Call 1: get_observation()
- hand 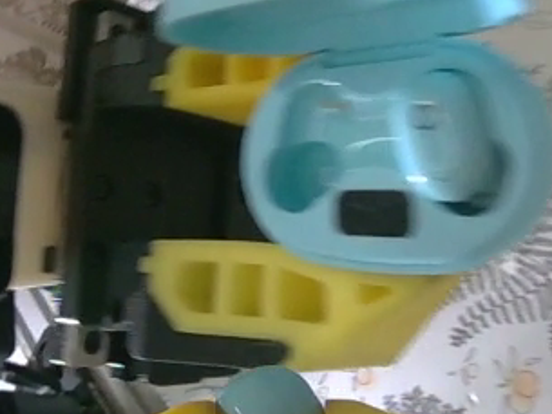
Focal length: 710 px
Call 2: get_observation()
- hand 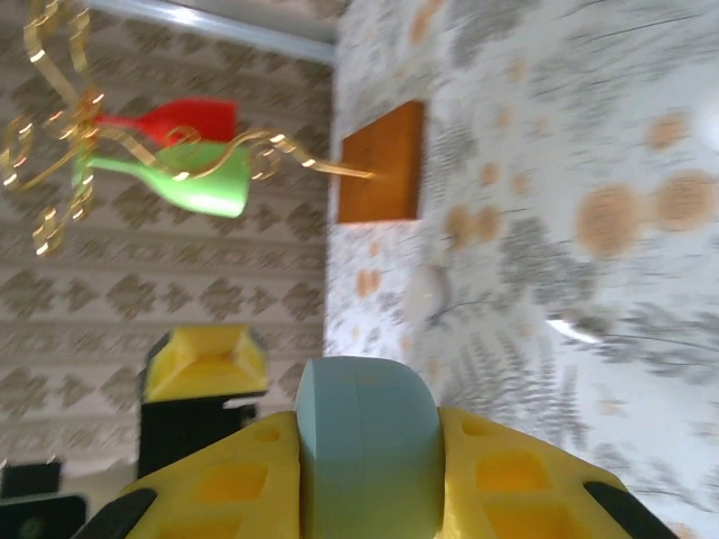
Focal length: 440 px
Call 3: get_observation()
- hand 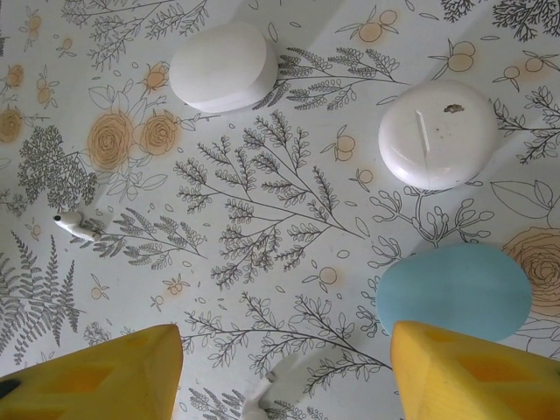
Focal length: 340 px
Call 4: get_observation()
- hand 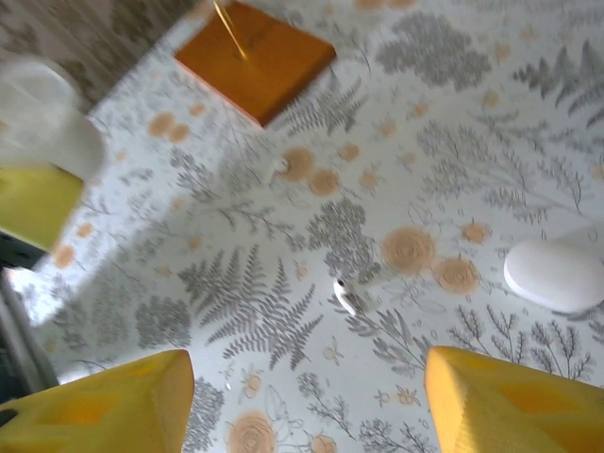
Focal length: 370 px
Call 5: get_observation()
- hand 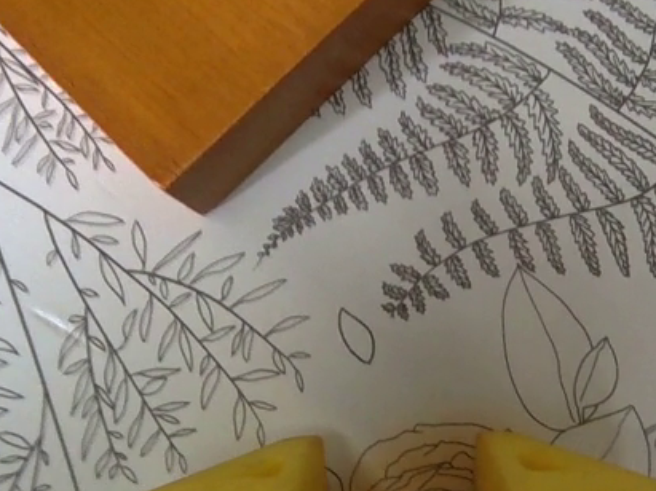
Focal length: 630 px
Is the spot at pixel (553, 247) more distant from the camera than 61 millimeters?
yes
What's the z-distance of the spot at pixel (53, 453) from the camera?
103 millimeters
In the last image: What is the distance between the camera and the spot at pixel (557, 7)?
103 millimeters
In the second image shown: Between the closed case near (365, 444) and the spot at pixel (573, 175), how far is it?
256 millimeters
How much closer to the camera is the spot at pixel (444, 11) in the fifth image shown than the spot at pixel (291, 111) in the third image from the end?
85 millimeters
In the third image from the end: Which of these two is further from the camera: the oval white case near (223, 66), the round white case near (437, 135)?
the oval white case
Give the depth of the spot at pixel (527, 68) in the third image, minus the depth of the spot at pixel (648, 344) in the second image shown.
-69 millimeters
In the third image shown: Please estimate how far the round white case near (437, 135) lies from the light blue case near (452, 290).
65 millimeters
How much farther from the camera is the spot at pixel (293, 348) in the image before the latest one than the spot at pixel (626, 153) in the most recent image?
204 millimeters
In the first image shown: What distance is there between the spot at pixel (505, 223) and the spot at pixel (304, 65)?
47 millimeters
